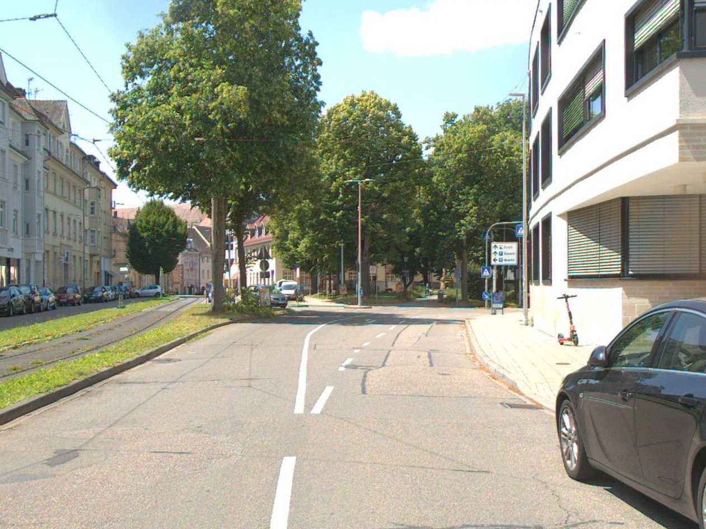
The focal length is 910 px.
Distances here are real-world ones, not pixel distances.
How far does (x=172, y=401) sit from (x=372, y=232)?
60969mm

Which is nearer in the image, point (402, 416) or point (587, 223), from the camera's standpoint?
point (402, 416)

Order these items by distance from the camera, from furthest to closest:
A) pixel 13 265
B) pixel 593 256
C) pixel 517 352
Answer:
pixel 13 265 > pixel 593 256 > pixel 517 352

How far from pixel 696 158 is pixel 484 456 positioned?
26.9 feet

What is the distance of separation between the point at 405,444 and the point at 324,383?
587 cm

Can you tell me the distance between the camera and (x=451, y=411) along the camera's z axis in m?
11.8

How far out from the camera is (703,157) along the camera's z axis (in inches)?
571

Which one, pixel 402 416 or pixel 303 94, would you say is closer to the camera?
pixel 402 416

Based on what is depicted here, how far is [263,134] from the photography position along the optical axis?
4150cm

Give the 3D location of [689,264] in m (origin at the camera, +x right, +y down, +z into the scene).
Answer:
(7.42, 0.01, 19.88)

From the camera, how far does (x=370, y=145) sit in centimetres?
7338

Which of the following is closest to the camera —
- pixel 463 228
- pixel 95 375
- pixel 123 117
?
pixel 95 375

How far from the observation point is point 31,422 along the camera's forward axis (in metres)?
11.0

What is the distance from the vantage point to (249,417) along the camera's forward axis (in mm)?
10721

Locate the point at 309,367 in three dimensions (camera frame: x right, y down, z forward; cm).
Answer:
(-87, 195, 1805)

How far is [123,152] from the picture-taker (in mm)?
42297

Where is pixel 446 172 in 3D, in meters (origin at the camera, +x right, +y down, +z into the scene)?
(7.77, -7.26, 75.41)

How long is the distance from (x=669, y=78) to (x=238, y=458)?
10.5 metres

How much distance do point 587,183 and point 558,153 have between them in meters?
5.15

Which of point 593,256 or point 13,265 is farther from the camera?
point 13,265

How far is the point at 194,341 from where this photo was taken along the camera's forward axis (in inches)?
1053

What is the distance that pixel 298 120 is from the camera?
4266 cm

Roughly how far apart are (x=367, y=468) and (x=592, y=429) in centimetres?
193
